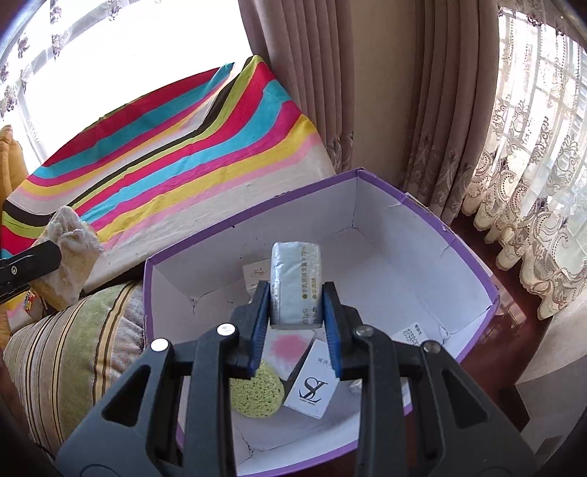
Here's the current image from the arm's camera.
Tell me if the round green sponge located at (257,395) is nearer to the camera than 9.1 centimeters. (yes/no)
no
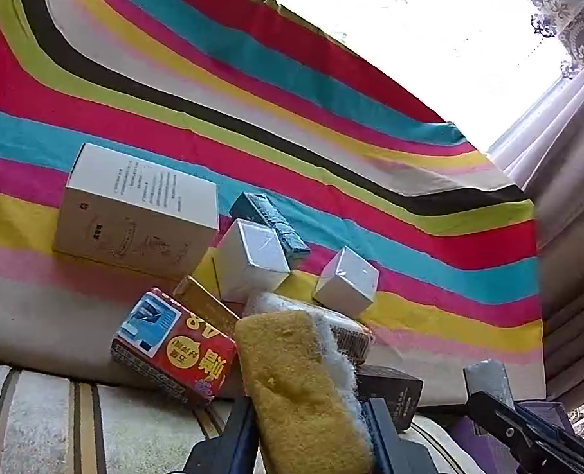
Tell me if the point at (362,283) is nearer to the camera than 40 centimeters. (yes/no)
yes
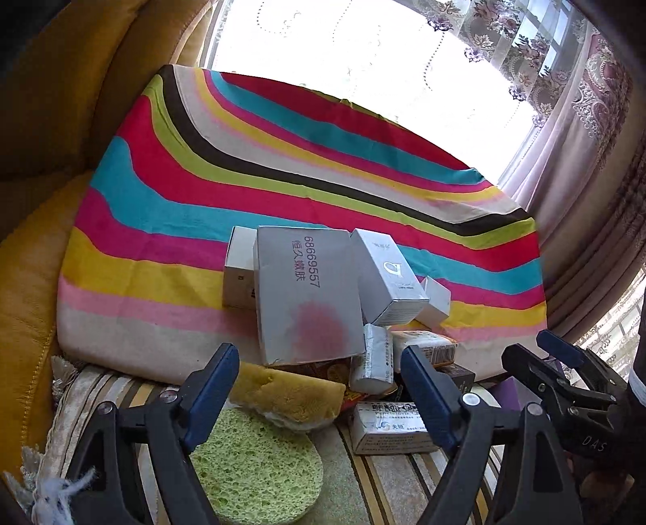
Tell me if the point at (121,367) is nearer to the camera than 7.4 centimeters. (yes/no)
no
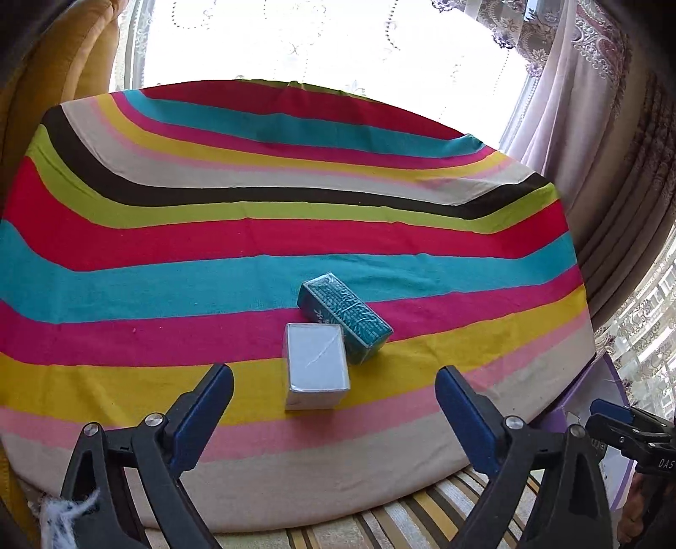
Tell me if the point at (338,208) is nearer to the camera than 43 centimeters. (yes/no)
yes
